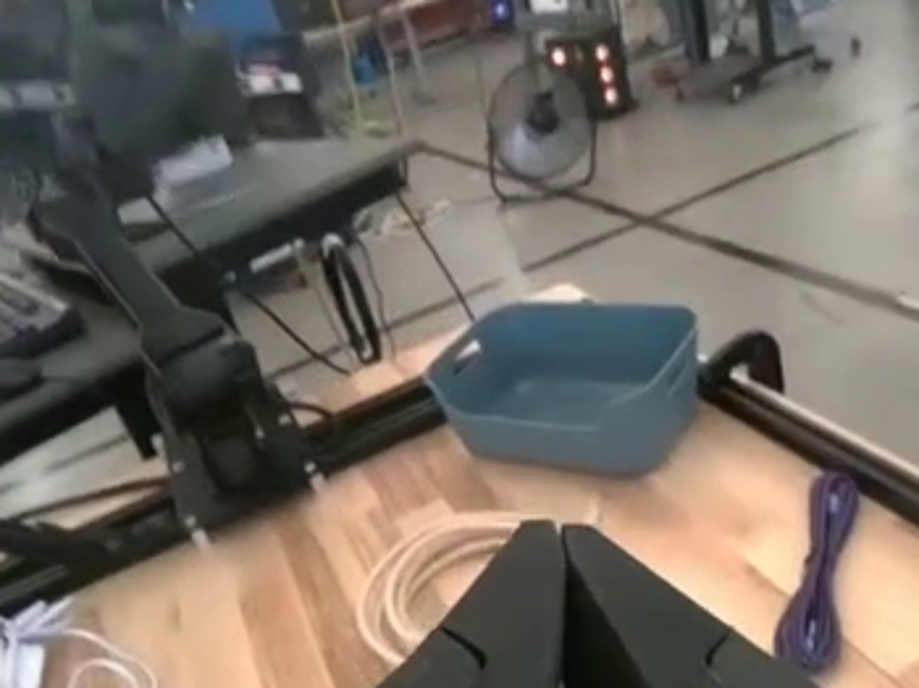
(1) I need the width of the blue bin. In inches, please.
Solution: 8.6 inches
